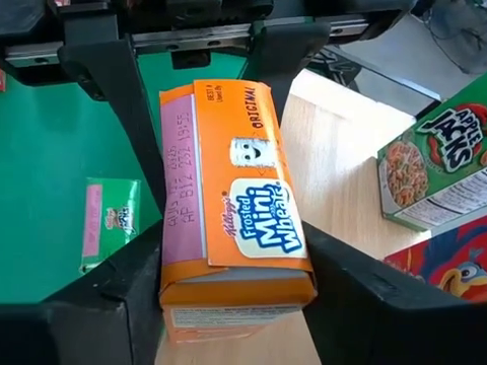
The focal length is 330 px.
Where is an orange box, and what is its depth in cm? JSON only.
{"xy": [235, 272], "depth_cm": 7.8}
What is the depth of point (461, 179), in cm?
21.6
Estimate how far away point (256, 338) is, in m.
0.197
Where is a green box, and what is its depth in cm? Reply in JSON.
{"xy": [455, 165], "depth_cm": 22.4}
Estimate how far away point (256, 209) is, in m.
0.085
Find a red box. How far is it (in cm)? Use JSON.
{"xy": [473, 262], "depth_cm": 18.4}
